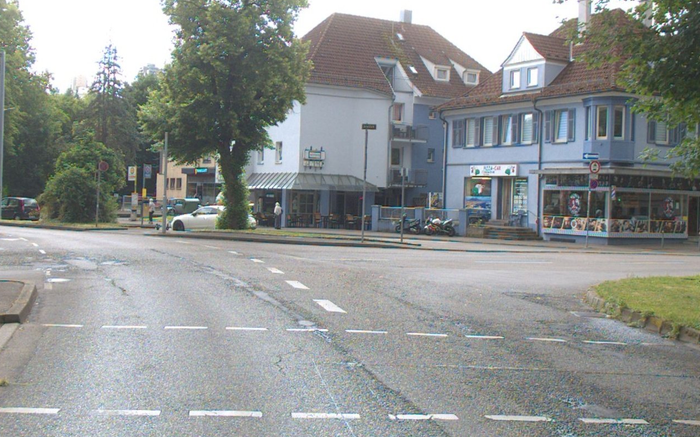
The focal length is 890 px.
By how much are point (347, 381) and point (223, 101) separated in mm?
29346

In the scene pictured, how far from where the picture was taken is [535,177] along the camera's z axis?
48.7 m

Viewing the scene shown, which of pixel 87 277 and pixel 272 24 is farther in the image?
pixel 272 24

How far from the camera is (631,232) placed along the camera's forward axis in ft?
148

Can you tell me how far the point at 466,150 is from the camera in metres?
53.8

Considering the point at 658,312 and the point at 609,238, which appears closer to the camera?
the point at 658,312

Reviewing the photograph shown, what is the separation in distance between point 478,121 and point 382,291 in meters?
38.6

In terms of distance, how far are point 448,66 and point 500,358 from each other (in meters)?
55.4

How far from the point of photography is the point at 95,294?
13204 millimetres

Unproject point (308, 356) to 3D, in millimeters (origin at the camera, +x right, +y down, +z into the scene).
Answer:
(-406, 1267, 8639)

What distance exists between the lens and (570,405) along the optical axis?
6.95m

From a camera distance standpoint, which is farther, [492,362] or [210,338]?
[210,338]

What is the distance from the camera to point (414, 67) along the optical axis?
62891 millimetres

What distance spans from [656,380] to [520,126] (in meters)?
42.7

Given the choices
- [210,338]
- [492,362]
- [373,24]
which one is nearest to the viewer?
[492,362]

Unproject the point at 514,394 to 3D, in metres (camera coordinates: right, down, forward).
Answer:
(1.32, 1.36, 7.34)

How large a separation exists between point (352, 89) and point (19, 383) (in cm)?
5174

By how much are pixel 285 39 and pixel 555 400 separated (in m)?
28.6

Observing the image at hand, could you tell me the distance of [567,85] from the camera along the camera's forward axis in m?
47.3

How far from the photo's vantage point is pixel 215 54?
3277 centimetres

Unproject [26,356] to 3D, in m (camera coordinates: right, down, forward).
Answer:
(-2.95, 1.21, 8.03)

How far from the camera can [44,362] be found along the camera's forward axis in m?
7.83

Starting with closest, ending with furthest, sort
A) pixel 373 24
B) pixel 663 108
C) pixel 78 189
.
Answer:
pixel 663 108
pixel 78 189
pixel 373 24
